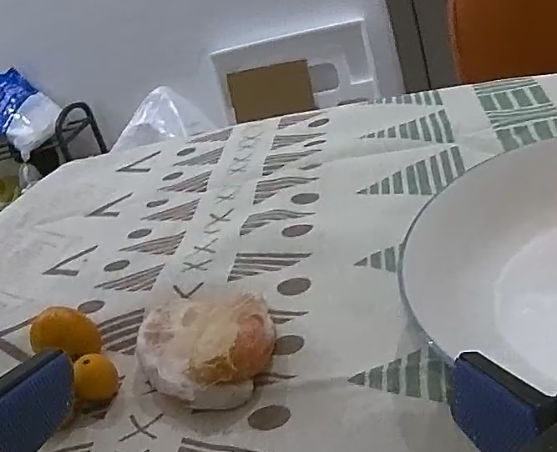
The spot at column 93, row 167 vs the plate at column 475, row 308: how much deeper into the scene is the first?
0.356 meters
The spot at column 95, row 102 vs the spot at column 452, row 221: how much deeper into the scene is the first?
1.695 meters
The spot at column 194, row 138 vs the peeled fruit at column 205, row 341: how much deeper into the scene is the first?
0.316 meters
